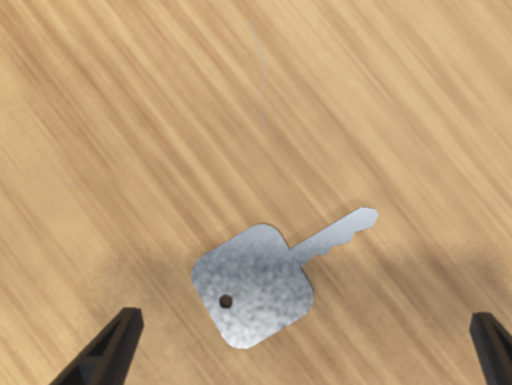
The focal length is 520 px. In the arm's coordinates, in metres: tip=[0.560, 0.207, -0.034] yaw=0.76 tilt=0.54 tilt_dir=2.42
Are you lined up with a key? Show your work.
Key: pixel (266, 276)
Spot straight below the gripper: (314, 271)
Gap right in the picture ≈ -0.013 m
Gap up in the picture ≈ -0.001 m
Picture right, in the arm's axes = (cos(yaw), sin(yaw)) = (cos(0.76), sin(0.76)) = (0.725, 0.689)
Picture up, in the arm's axes = (-sin(yaw), cos(yaw)) = (-0.689, 0.725)
Move = gap right × picture right + gap up × picture up = -0.013 × (0.725, 0.689) + (-0.001) × (-0.689, 0.725) = (-0.009, -0.010) m
Target = tip + move = (0.560, 0.207) + (-0.009, -0.010) = (0.551, 0.197) m
Distance to move = √((-0.009)² + (-0.010)²) = 0.013 m
Lined up (within 0.02 m)? 0.013 < 0.02, so yes
